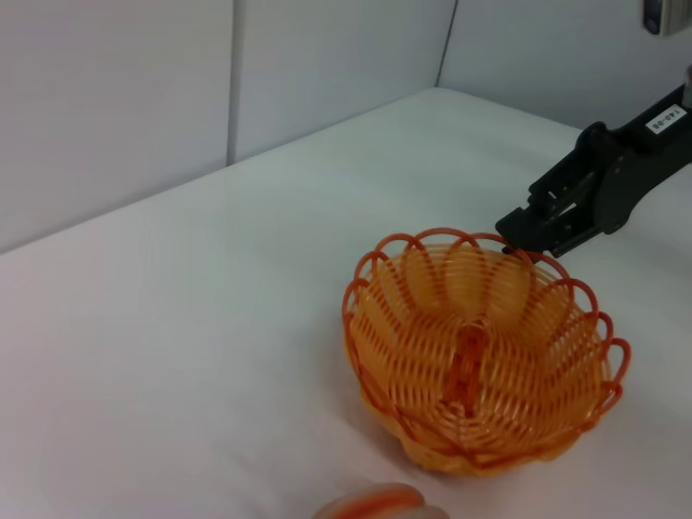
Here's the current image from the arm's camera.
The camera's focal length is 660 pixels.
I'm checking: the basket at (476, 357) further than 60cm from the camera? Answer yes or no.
No
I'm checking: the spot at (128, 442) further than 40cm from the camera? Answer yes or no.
No
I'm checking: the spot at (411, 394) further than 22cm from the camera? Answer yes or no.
Yes
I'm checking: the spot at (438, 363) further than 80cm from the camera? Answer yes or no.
No
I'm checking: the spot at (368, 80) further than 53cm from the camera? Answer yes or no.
Yes
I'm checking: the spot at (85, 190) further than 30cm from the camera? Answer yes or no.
Yes
